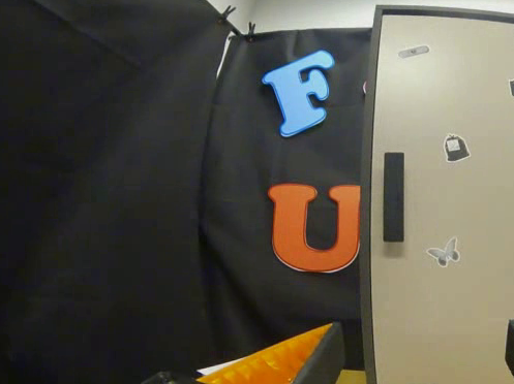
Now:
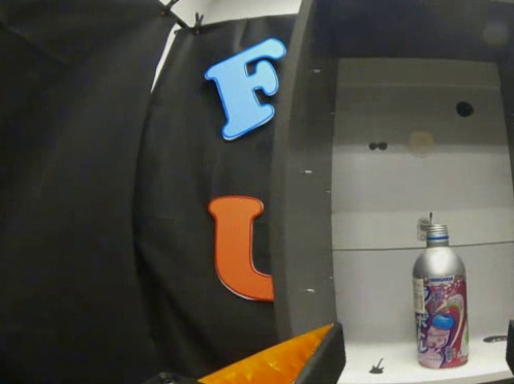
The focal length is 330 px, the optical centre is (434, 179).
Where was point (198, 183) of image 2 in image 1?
[258, 172]
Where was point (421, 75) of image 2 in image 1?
hidden
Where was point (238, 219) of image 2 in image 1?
[294, 203]
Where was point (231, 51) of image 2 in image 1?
[285, 59]
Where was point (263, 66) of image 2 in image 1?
[315, 74]
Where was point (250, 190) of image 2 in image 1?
[307, 179]
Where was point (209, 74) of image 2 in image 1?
[266, 79]
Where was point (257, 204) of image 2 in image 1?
[311, 191]
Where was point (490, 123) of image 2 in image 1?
hidden
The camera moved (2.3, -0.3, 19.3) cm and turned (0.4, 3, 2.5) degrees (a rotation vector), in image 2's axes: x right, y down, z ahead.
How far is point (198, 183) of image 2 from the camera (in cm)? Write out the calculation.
In image 1: (258, 172)
Lens distortion: too large to triangulate
Depth ≈ 69.9 cm
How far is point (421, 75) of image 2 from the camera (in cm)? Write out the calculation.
In image 1: hidden, so can't triangulate
Depth ≈ 66.4 cm
